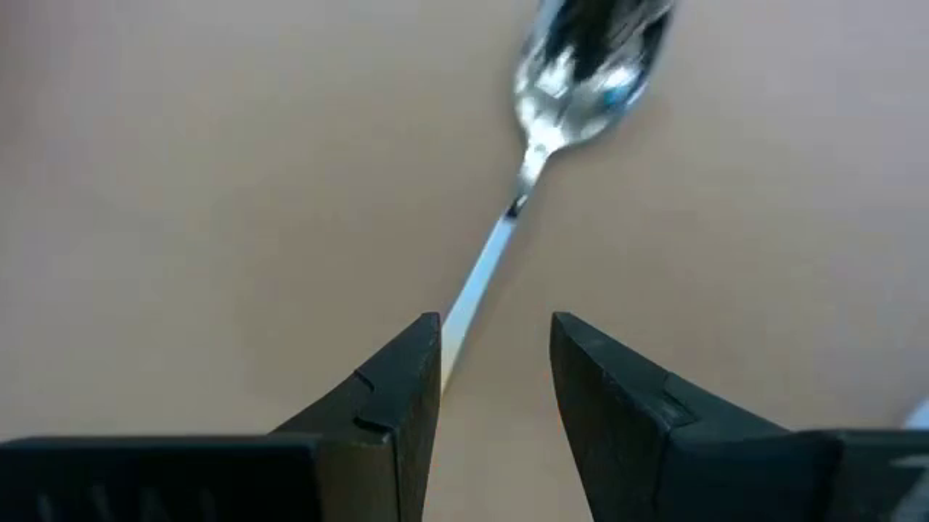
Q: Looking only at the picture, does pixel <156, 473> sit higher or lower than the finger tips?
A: Lower
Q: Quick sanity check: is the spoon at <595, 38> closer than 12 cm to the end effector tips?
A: Yes
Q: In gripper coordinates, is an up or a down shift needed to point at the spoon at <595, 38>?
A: Up
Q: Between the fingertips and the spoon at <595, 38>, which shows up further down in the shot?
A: The fingertips
